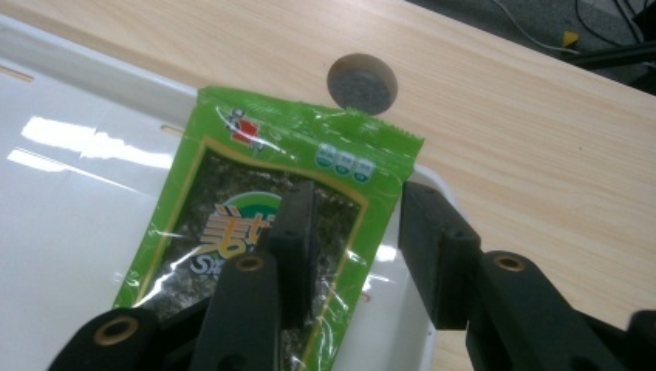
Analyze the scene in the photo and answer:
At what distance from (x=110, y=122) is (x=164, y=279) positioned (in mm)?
107

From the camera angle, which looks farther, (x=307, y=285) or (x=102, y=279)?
(x=102, y=279)

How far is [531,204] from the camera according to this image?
232 millimetres

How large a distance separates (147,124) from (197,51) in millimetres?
62

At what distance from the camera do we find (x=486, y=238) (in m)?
0.220

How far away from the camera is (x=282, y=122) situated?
0.550ft

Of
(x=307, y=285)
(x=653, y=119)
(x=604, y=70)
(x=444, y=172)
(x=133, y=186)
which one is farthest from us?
(x=604, y=70)

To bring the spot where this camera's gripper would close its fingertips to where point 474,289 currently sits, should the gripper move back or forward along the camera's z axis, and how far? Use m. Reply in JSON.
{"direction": "back", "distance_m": 0.040}

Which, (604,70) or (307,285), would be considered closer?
(307,285)

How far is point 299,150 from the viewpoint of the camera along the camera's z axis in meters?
0.165

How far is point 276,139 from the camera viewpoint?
165 mm

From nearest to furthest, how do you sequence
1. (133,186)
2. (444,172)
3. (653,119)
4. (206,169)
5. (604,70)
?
(206,169)
(133,186)
(444,172)
(653,119)
(604,70)

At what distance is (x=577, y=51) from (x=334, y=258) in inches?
62.17

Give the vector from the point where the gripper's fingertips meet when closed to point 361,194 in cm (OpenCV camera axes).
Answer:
(0.8, -0.2, 5.4)

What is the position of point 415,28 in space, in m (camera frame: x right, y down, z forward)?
(0.068, -0.122, 0.260)

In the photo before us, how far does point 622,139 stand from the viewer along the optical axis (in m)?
0.260

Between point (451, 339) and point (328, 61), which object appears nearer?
point (451, 339)

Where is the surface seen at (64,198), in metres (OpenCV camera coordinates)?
(-0.148, 0.007, 0.187)

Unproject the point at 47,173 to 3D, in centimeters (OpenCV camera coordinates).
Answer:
(-15.9, -0.7, 18.9)

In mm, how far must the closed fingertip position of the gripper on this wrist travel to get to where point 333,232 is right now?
55

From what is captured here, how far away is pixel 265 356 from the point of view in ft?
0.156

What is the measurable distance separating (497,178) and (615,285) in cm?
10.4

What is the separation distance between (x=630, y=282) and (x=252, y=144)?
26.4 centimetres

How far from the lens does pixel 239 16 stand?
9.43 inches

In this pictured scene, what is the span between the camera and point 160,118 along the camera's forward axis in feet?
0.677

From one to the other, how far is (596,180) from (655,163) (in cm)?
5.7

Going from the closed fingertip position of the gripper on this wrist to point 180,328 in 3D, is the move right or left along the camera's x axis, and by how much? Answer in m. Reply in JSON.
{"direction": "left", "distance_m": 0.036}
